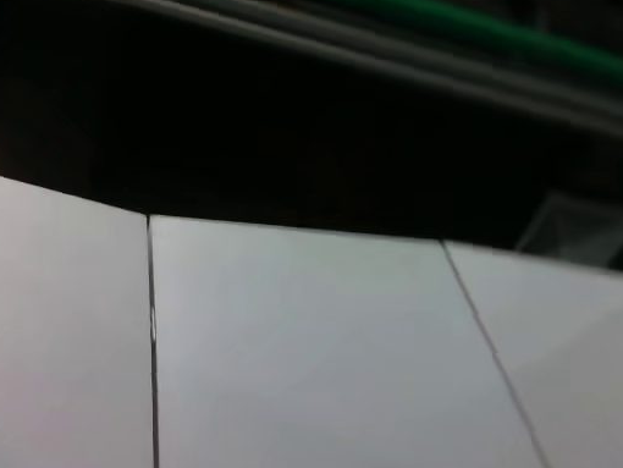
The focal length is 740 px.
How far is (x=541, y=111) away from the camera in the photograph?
2346mm

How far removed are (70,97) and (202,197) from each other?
69.8 cm

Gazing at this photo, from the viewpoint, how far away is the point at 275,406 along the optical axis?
684 millimetres

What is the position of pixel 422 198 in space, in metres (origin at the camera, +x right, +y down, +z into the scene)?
(0.454, -0.146, 3.038)

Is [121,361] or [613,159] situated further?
[613,159]

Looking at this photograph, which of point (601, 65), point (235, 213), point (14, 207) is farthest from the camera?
point (235, 213)

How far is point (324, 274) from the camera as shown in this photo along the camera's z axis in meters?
0.860

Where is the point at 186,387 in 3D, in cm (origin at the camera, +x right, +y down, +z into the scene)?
(-10.9, 13.5, 65.9)

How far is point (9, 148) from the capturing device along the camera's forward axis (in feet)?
6.917

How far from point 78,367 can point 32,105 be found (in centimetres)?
161.1

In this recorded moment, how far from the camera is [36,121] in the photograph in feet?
6.891

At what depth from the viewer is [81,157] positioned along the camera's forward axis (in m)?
2.282

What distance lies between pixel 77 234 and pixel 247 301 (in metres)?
0.181

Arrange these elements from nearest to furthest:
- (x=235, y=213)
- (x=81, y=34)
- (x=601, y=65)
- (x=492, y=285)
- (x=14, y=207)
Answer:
(x=14, y=207) → (x=492, y=285) → (x=81, y=34) → (x=601, y=65) → (x=235, y=213)

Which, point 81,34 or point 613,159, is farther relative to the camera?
point 613,159

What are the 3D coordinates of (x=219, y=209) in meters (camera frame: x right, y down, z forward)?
(-0.335, -0.089, 2.705)

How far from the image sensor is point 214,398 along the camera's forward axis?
0.662 meters

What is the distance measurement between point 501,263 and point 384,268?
0.204 metres

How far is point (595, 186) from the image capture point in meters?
2.822

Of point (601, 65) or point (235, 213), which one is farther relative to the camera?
point (235, 213)

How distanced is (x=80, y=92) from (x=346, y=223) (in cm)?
128.1

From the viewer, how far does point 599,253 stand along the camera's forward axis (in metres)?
3.020

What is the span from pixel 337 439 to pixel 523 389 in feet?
0.865
